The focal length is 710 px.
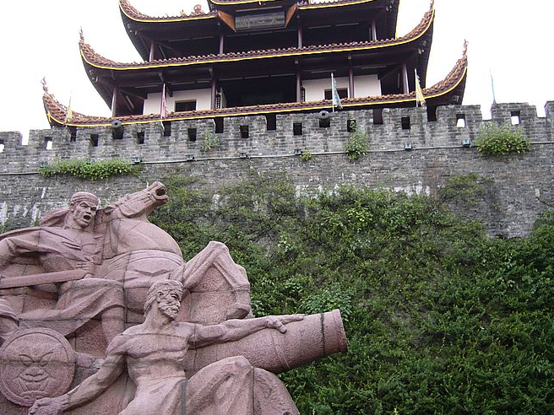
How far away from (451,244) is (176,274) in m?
7.88

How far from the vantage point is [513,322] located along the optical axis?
1163 cm

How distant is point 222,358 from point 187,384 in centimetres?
41

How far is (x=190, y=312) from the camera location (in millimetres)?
6366

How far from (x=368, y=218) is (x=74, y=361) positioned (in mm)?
8449

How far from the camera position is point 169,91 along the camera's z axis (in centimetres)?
2264

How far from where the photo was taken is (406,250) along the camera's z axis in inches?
519

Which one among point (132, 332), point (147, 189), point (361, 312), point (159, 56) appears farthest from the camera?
point (159, 56)

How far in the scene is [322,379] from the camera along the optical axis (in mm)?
11093

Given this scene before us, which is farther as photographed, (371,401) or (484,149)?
(484,149)

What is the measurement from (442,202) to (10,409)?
33.1 ft

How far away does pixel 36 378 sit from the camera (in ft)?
19.7

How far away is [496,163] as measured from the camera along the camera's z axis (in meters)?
14.8

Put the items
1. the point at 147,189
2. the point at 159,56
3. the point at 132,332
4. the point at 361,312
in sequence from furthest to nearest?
the point at 159,56 → the point at 361,312 → the point at 147,189 → the point at 132,332

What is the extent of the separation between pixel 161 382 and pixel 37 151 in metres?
11.6

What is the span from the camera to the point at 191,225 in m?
14.1

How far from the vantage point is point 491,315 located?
1179 centimetres

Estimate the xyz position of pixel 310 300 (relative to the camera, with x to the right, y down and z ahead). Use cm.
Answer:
(58, 163, 1243)

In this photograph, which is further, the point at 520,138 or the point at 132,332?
the point at 520,138

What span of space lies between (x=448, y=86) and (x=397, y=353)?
32.6ft

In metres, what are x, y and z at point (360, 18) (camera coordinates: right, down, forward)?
(2.66, -6.07, 22.72)

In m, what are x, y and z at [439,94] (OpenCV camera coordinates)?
(4.37, -3.03, 19.04)
